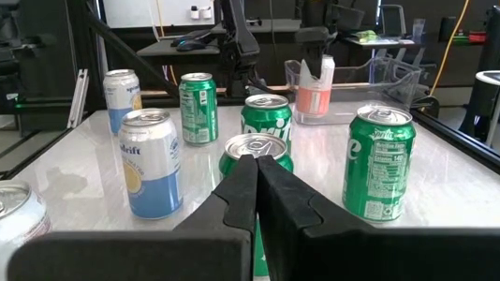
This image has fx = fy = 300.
Query: With the origin at the green soda can at <256, 143> and x increasing to the left in the image, is the blue-and-white can at <150, 147>'s x coordinate negative or positive? Return JSON.
Result: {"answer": "positive"}
Query: Which side should I shove the blue-and-white can at <150, 147> from, left or right, so it slides out of the frame across the more distant side edge? Return JSON.
Result: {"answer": "left"}
